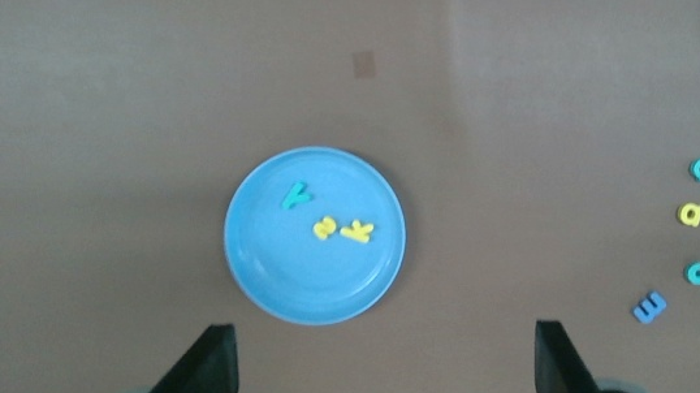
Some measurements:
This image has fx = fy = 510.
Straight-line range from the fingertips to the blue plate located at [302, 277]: 17.4 in.
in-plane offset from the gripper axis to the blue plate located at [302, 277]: 4.9 in to the left / 5.1 in down.
